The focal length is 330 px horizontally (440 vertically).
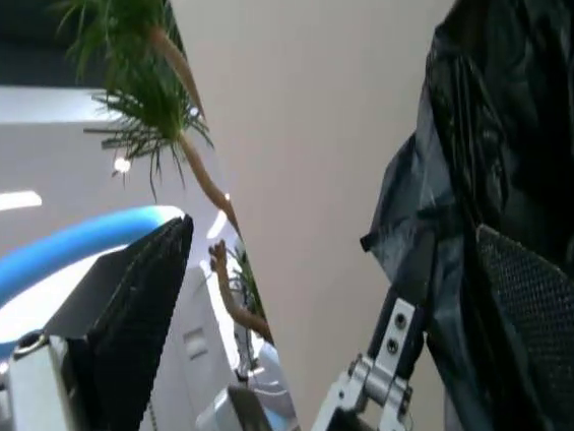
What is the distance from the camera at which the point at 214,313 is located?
3.982 ft

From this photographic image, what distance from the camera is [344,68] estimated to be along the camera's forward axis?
0.445m

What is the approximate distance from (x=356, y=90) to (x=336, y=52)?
2.09 inches

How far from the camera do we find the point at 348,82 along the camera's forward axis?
1.452 feet

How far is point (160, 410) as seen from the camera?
102.0cm

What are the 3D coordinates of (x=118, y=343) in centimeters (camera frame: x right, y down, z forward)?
(-3.7, 2.1, 7.1)

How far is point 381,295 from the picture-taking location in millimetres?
438

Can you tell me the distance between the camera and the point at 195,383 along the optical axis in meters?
1.094

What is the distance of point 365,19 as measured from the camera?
41.1cm

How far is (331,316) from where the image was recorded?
522 mm

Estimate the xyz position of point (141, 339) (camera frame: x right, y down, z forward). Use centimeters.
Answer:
(-3.6, 2.3, 8.1)

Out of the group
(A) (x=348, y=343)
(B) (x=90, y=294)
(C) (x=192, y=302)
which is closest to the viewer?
(B) (x=90, y=294)

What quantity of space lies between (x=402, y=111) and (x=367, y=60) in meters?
0.072

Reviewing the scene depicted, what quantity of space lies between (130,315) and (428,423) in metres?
0.426

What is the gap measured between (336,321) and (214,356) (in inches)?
30.23

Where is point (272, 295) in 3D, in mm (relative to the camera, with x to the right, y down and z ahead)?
(-28, 117, 645)

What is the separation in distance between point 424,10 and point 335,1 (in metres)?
0.134

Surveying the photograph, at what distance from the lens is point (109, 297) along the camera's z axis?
0.243 feet

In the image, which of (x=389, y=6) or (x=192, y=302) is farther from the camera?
(x=192, y=302)

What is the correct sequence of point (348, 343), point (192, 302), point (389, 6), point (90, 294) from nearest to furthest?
point (90, 294), point (389, 6), point (348, 343), point (192, 302)

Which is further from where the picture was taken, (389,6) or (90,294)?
(389,6)

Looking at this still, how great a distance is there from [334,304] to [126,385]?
45.8 cm

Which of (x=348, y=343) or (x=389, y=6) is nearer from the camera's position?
(x=389, y=6)
